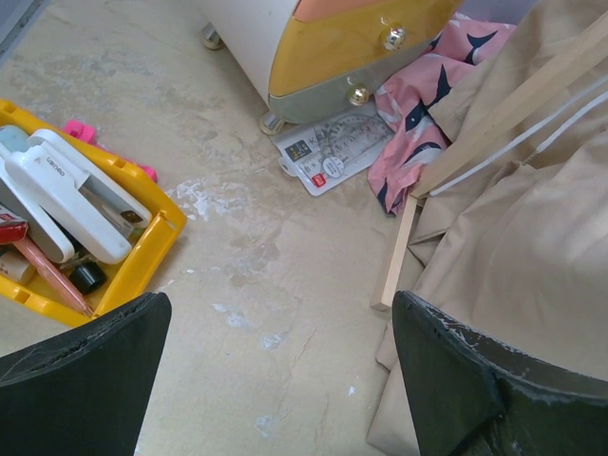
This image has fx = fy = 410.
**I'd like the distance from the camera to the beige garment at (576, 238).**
23.3 cm.

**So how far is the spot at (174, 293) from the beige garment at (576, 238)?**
30.3 cm.

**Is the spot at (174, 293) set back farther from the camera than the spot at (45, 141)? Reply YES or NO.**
YES.

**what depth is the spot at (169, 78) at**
43.4 cm.

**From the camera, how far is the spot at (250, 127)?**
43.9 cm.

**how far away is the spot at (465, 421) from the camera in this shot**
8.5 cm.

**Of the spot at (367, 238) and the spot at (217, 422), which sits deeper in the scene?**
The spot at (367, 238).

